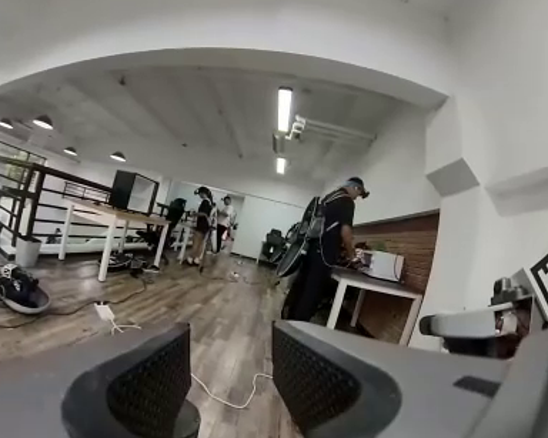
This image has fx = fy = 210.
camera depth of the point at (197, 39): 1.33 m
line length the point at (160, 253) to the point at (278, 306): 1.93 m
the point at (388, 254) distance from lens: 2.04 m
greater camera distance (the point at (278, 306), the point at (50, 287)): the point at (278, 306)
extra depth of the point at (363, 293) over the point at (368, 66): 1.55 m
